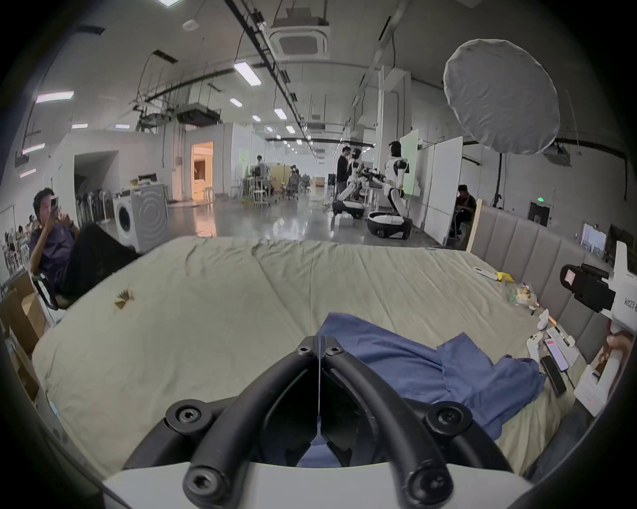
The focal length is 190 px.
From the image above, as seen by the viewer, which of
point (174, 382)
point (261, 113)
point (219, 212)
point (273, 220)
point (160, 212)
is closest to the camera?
point (174, 382)

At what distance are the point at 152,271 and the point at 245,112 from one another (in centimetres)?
800.9

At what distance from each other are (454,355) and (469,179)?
27.797 feet

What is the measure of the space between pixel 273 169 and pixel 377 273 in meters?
6.755

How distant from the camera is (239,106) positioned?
5.431 meters

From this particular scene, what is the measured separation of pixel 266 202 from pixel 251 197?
0.853 m

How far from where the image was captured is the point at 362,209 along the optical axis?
3974 mm

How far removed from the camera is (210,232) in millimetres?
2898

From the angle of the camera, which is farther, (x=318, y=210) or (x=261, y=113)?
(x=261, y=113)

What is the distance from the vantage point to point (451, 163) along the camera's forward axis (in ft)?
7.357

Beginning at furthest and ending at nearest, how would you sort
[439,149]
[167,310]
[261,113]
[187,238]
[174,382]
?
[261,113] → [439,149] → [187,238] → [167,310] → [174,382]

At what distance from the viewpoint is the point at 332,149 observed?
6561 mm

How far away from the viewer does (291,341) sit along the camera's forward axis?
1.286ft

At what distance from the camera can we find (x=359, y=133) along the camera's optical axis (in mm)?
6223

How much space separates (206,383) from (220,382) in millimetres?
29

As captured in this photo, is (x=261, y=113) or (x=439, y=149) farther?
(x=261, y=113)

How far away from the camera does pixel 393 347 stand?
384mm

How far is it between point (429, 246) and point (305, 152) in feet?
19.328

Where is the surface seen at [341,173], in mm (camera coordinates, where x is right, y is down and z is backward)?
(553, -2032, -4360)

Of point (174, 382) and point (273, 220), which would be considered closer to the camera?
point (174, 382)

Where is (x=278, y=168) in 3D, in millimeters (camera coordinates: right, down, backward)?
(-1454, -3162, -6336)

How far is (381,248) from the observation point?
101.7 centimetres

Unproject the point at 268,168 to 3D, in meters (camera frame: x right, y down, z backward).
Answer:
(-1.738, -2.986, -5.927)
